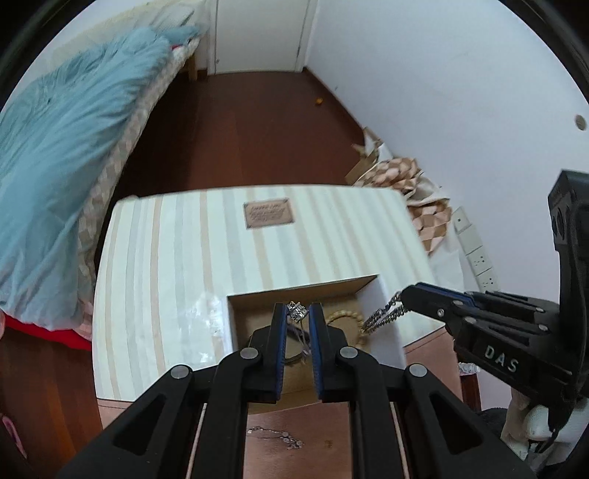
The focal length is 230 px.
depth of point (330, 259): 13.1 inches.
camera depth of point (295, 187): 15.2 inches.
point (476, 262) vs point (195, 292) nearer: Point (195, 292).
front-most of point (331, 395), point (270, 192): Point (331, 395).
point (124, 243) depth (from camera): 11.2 inches.
